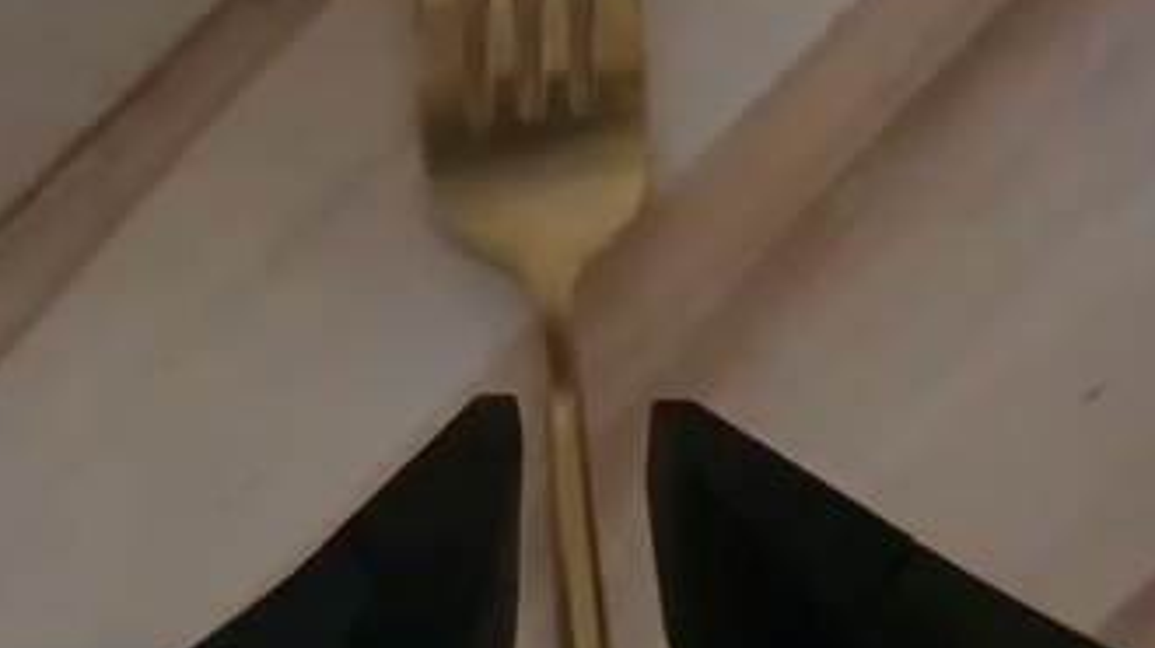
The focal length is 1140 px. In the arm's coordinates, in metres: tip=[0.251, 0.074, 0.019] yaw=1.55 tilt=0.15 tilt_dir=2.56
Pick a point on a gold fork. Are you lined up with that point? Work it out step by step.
Gold fork: at (533, 148)
Spot straight below the gripper: (560, 361)
Gap right in the image ≈ -0.004 m
Gap up in the image ≈ 0.027 m
Image right, in the arm's axes = (cos(yaw), sin(yaw)) = (cos(1.55), sin(1.55)) = (0.021, 1.000)
Image up, in the arm's axes = (-sin(yaw), cos(yaw)) = (-1.000, 0.021)
Move = gap right × image right + gap up × image up = -0.004 × (0.021, 1.000) + 0.027 × (-1.000, 0.021) = (-0.027, -0.003) m
Target = tip + move = (0.251, 0.074) + (-0.027, -0.003) = (0.224, 0.071) m
Distance to move = √((-0.027)² + (-0.003)²) = 0.027 m
Lined up (within 0.02 m)? 0.027 ≥ 0.02, so no
